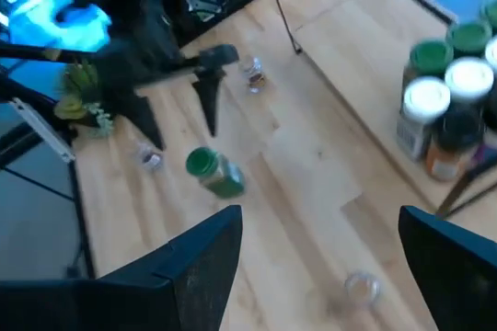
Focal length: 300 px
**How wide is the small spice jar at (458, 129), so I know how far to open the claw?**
44 millimeters

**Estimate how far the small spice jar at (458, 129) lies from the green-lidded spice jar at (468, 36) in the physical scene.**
115 millimeters

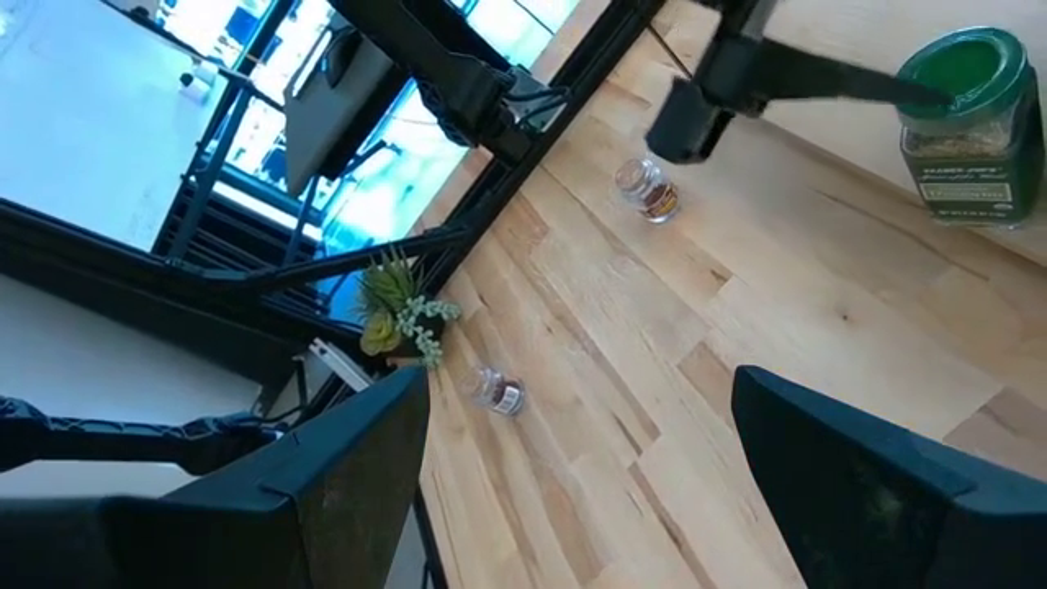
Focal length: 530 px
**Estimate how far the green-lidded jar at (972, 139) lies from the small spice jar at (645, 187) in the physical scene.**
266 millimeters

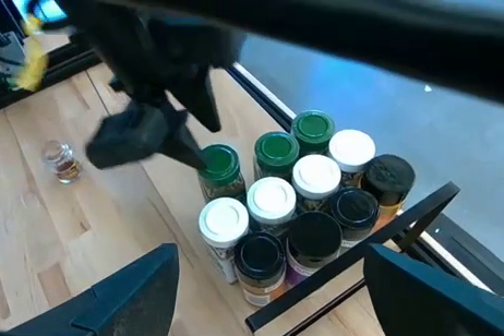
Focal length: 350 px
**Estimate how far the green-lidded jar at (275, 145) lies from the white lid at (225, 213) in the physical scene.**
90 millimeters

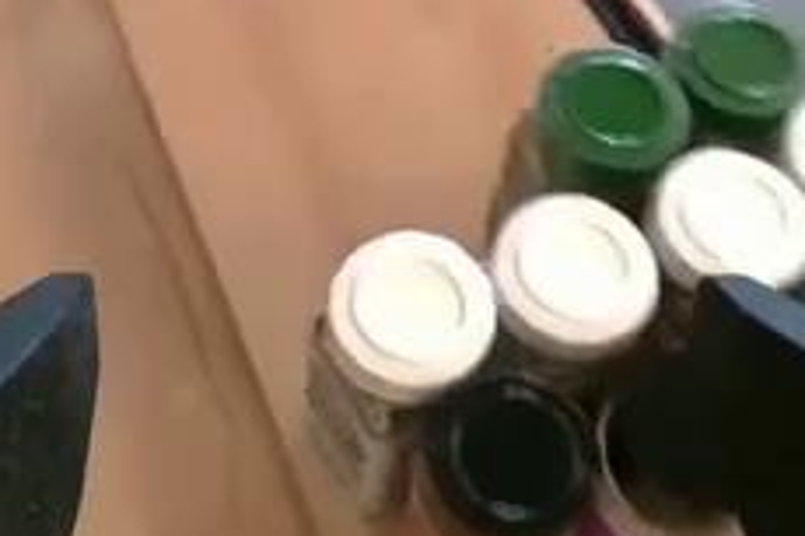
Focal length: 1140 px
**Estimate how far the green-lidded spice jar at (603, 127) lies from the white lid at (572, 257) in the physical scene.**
46 millimeters

